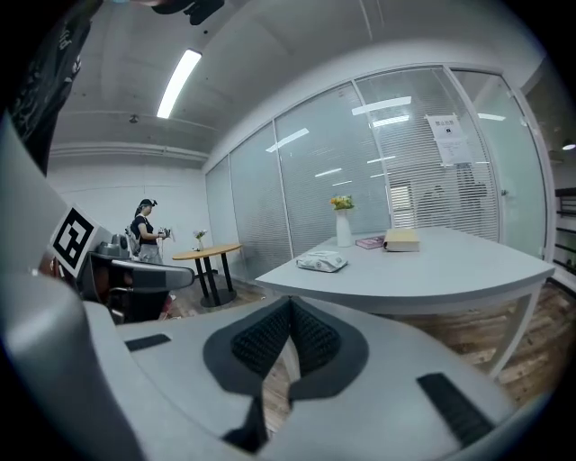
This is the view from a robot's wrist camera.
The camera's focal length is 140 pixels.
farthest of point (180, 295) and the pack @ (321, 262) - Point (180, 295)
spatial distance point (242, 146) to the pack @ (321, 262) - 7.7 feet
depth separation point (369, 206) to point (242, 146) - 2.9 feet
